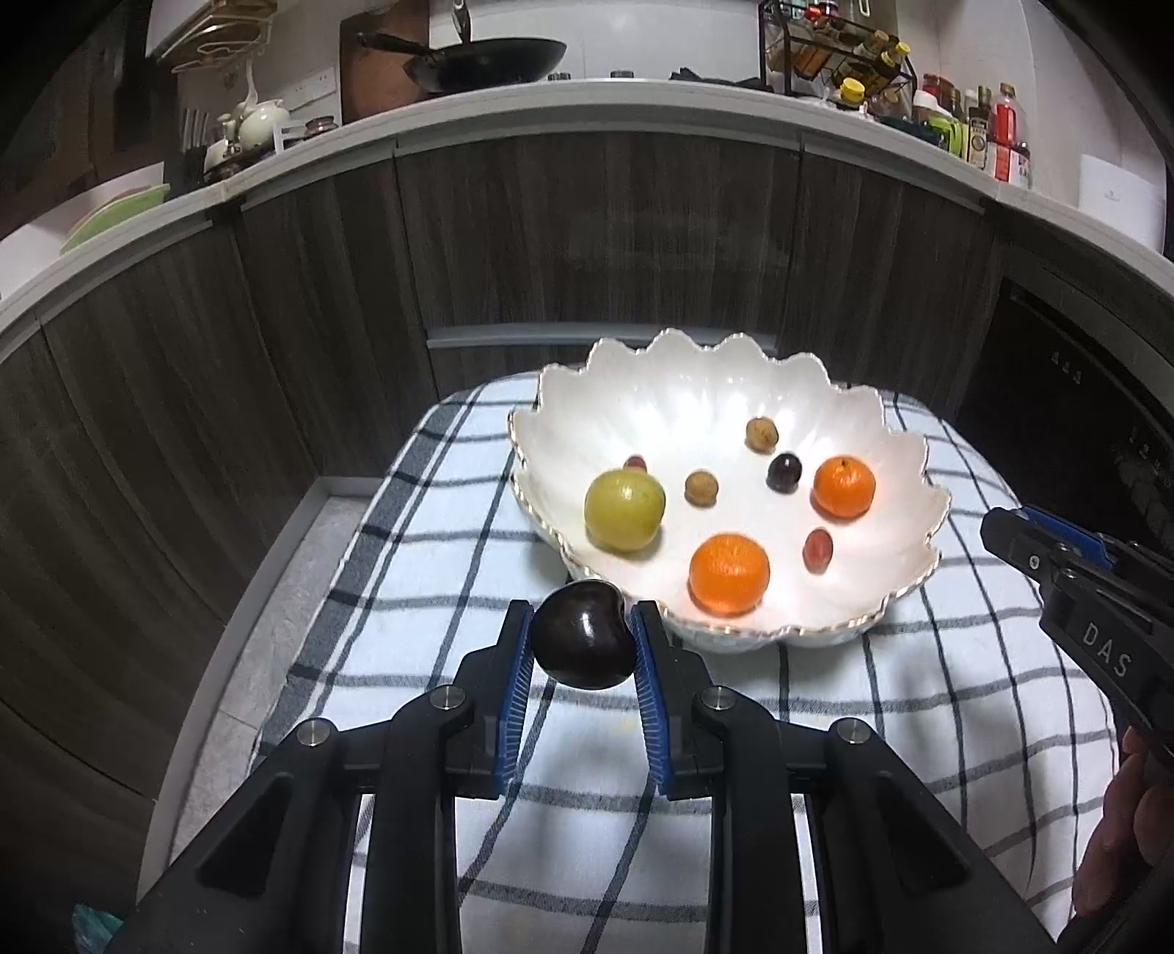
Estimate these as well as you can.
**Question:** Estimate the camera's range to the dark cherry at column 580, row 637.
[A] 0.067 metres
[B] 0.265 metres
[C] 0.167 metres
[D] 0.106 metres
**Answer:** D

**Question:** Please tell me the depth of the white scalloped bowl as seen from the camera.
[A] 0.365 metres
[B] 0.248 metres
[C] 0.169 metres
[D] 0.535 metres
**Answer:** A

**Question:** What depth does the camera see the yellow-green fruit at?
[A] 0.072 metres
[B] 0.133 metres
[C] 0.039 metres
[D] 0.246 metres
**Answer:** D

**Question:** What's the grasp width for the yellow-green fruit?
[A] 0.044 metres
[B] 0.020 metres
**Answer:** A

